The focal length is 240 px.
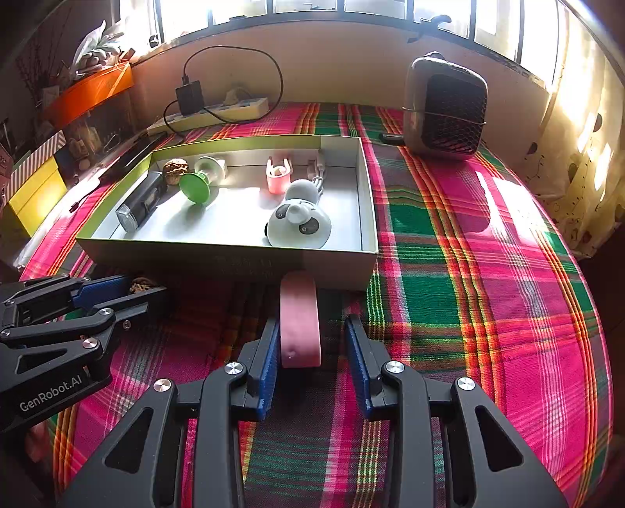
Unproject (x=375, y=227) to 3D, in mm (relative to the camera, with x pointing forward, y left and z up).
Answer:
(126, -35, 19)

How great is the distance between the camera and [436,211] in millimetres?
192

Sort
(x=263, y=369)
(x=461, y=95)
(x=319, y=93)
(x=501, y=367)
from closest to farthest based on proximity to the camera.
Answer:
(x=263, y=369)
(x=501, y=367)
(x=461, y=95)
(x=319, y=93)

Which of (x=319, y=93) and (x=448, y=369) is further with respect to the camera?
(x=319, y=93)

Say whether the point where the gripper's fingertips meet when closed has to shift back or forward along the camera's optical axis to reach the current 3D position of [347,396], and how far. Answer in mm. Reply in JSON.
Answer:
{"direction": "back", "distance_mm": 24}

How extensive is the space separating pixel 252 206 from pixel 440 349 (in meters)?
0.175

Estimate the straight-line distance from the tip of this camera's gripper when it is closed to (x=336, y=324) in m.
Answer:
0.014

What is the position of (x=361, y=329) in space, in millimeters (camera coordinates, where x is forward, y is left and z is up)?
(105, -23, -31)

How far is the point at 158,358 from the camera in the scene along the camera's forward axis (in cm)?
11.4

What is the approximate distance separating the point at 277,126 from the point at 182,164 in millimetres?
174

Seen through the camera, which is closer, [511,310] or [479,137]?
[511,310]

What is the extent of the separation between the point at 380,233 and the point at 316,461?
154mm

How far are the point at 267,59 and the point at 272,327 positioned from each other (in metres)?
0.523

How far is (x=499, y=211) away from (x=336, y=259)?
21.4 cm

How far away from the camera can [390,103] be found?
41.2 cm

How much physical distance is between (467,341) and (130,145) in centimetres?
66.1

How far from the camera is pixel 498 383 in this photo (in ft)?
0.319

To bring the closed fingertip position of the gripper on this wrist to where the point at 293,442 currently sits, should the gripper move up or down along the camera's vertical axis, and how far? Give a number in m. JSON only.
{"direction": "down", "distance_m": 0.049}

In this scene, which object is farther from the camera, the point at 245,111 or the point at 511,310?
the point at 245,111

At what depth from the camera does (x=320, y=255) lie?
0.390 feet

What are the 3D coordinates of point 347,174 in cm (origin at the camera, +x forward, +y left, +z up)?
(22.0, -3.5, 8.4)

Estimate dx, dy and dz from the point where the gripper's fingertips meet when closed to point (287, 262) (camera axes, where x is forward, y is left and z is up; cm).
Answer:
(-0.4, 1.3, 3.7)

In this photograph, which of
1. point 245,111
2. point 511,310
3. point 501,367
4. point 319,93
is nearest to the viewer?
point 501,367

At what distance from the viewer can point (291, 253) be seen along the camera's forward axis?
0.120m

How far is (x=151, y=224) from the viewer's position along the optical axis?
0.615 feet

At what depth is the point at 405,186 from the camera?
21.4 cm

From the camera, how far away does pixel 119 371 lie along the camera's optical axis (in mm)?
105
